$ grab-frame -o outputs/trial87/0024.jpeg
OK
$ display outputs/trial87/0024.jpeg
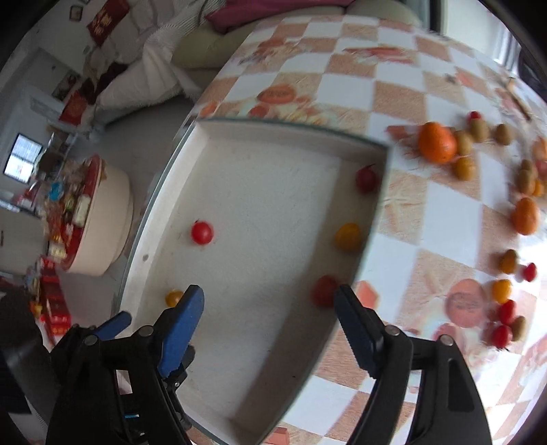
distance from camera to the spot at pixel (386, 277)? 5.6 inches
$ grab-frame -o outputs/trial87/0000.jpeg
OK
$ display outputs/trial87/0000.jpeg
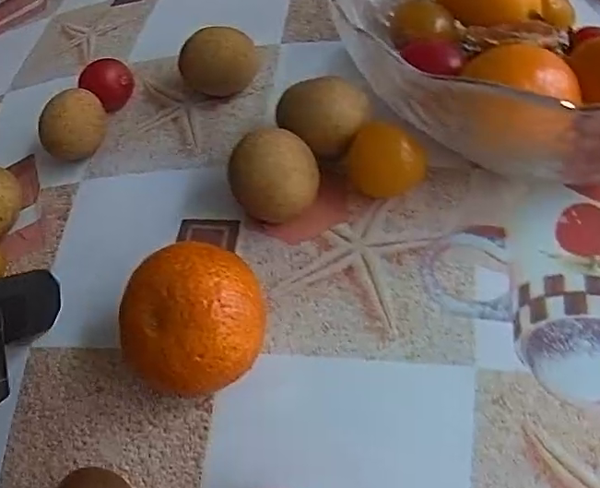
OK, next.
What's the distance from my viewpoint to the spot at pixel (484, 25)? 6.6 inches
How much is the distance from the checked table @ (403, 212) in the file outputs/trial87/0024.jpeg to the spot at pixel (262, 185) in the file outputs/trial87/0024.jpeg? 5.1 inches
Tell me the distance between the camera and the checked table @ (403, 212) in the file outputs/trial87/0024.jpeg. 5.7 inches
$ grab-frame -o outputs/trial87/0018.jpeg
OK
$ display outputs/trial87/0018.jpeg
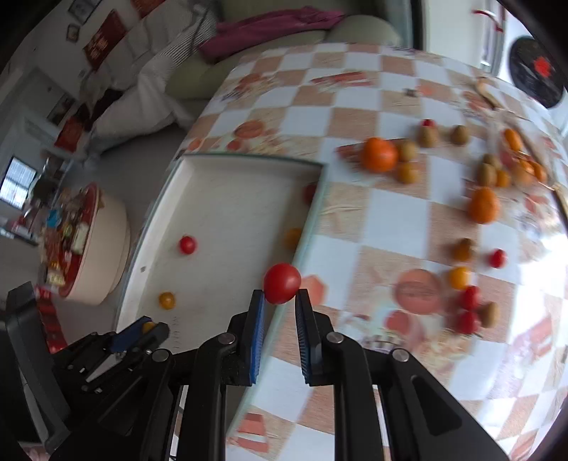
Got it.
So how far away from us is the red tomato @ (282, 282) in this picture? 4.5 inches
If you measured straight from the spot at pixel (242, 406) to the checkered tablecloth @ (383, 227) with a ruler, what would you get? 8.4 inches
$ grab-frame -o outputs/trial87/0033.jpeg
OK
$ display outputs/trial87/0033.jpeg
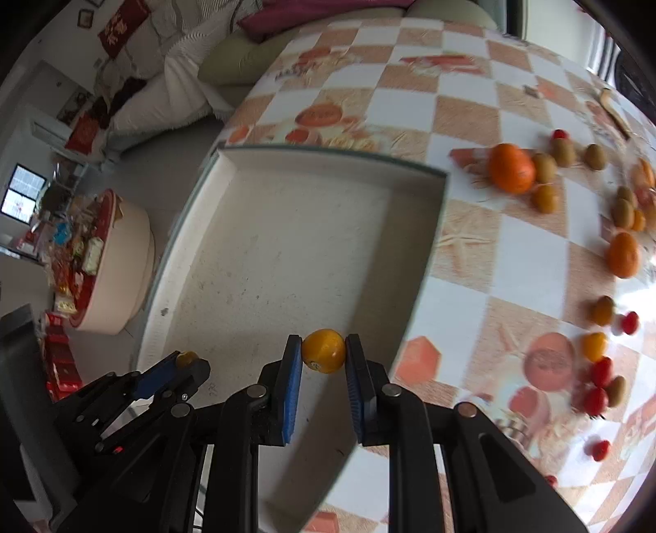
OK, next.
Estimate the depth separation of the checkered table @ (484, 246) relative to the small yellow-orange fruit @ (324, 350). 1.5 inches
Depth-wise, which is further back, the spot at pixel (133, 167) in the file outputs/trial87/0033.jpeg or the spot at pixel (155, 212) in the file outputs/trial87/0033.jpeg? the spot at pixel (133, 167) in the file outputs/trial87/0033.jpeg
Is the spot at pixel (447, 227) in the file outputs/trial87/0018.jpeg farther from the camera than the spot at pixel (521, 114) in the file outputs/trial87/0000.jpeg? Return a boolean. true
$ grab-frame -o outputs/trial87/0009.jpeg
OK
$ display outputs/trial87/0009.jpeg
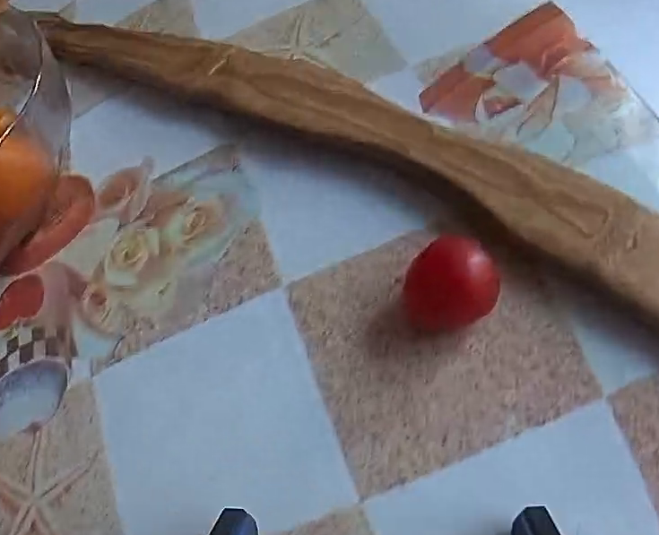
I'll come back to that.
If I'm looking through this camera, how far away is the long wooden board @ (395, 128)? 6.3 inches
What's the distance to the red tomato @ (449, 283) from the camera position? 4.9 inches
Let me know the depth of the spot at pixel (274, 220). 6.6 inches
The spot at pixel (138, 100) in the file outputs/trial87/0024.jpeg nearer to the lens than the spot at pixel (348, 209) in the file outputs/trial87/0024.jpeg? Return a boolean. false
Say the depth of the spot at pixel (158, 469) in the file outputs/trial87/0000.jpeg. 5.2 inches
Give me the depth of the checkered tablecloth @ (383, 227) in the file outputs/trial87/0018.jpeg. 7.6 inches
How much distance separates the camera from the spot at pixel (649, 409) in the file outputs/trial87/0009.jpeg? 4.5 inches
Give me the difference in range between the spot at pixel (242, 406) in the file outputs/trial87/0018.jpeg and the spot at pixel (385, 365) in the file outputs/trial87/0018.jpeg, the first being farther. 3.6 inches
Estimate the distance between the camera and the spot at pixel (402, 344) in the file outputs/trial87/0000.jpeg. 5.5 inches
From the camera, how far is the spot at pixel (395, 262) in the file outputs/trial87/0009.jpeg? 5.9 inches
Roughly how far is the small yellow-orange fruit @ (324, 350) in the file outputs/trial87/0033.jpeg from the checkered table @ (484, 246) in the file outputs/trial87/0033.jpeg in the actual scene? 5.1 inches
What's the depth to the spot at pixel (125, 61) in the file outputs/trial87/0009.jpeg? 8.4 inches
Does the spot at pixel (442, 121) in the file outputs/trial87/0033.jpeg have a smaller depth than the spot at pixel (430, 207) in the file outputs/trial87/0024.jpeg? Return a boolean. false
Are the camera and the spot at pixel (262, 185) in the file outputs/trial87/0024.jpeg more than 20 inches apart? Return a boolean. false
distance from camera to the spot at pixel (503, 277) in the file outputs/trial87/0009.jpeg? 5.6 inches
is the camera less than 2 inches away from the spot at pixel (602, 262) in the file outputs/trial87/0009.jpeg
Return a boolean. false
